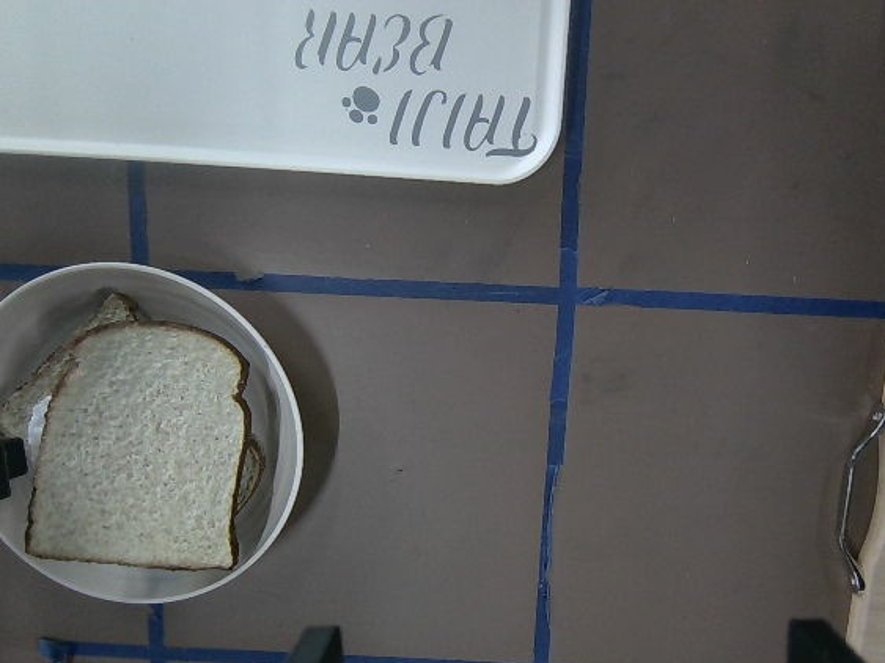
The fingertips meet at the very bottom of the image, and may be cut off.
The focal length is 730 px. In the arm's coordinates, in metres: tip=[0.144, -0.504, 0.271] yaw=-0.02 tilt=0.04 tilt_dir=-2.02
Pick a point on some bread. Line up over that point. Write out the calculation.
Bread: pixel (148, 424)
Where the gripper would land: (536, 414)
Offset right in the image ≈ -0.210 m
Offset up in the image ≈ 0.006 m
Image right, in the arm's axes = (cos(yaw), sin(yaw)) = (cos(-0.02), sin(-0.02)) = (1.000, -0.020)
Image up, in the arm's axes = (-sin(yaw), cos(yaw)) = (0.020, 1.000)
Move = offset right * image right + offset up * image up = -0.210 * (1.000, -0.020) + 0.006 * (0.020, 1.000) = (-0.210, 0.010) m
New position = tip + move = (0.144, -0.504) + (-0.210, 0.010) = (-0.066, -0.494) m
Length of the move = sqrt((-0.210)^2 + 0.010^2) = 0.210 m
Lined up before the move (within 0.02 m)? 0.210 >= 0.02, so no
